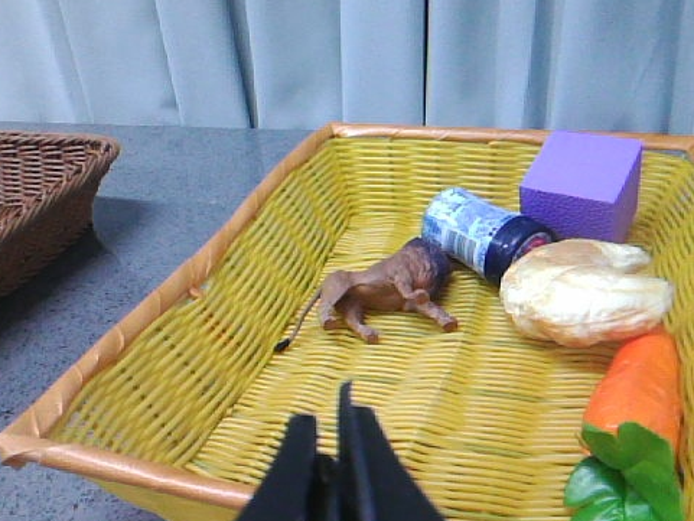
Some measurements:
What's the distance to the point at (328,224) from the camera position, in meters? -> Around 0.530 meters.
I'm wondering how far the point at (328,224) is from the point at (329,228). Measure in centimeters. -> ~0.3 centimeters
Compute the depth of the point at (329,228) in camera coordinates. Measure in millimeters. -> I'd estimate 530 millimeters.
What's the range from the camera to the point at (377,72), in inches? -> Around 29.0 inches.
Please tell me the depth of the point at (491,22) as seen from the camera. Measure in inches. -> Somewhere near 27.5 inches.
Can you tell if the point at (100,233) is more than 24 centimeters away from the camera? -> yes
